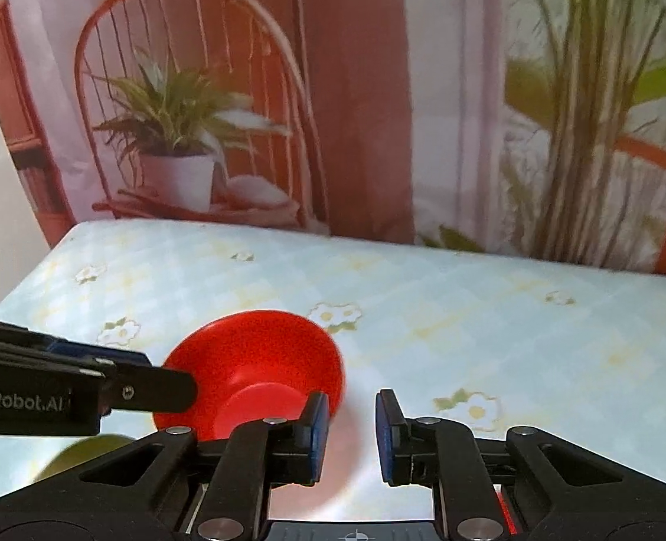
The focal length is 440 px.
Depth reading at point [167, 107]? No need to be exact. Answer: 21 inches
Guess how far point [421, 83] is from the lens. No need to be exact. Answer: 16 inches
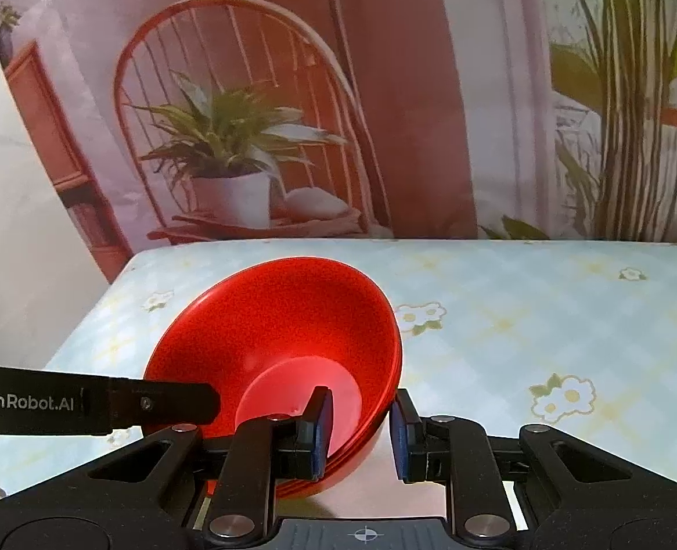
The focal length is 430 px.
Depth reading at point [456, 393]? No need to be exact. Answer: 11 inches
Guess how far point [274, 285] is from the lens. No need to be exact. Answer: 8 inches
